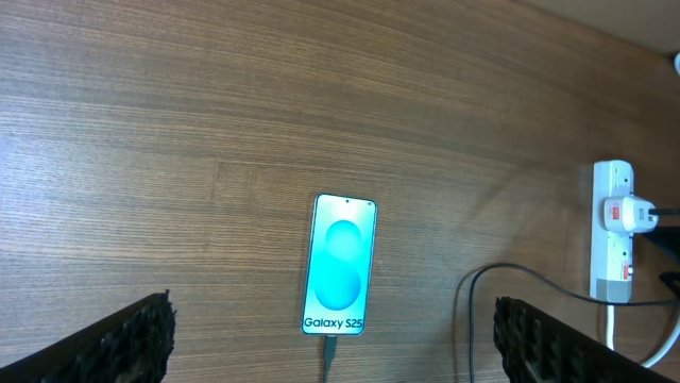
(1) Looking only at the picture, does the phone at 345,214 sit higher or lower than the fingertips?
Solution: The phone at 345,214 is higher in the picture.
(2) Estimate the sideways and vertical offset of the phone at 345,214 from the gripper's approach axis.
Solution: The gripper should go 0.6 centimetres right and 11.3 centimetres down.
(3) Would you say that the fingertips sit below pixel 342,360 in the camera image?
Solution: No.
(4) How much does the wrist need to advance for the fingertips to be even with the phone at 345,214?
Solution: About 25.3 centimetres, forward only.
